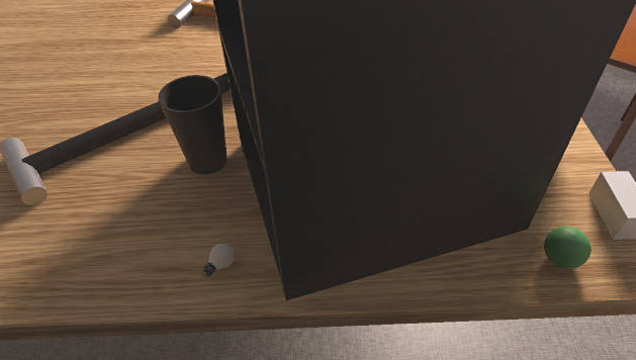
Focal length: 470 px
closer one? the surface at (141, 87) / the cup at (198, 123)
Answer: From the camera's viewpoint, the closer of the surface at (141, 87) and the cup at (198, 123) is the cup at (198, 123).
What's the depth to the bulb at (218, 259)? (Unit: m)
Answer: In this image, the depth of the bulb at (218, 259) is roughly 0.479 meters.
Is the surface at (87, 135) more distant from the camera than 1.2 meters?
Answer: Nope.
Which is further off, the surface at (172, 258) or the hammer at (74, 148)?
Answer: Comparing the hammer at (74, 148) and the surface at (172, 258), the more distant object is the hammer at (74, 148).
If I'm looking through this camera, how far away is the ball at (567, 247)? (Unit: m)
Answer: The depth of the ball at (567, 247) is 0.457 meters.
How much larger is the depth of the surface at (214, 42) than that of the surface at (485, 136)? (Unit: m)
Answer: In this image, the surface at (214, 42) is behind the surface at (485, 136) by roughly 0.421 meters.
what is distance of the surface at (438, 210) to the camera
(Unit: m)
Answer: The range from the camera to the surface at (438, 210) is 0.437 meters.
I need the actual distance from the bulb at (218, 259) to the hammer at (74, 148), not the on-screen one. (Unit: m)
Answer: Measured point to point, the bulb at (218, 259) and the hammer at (74, 148) are 0.269 meters apart.
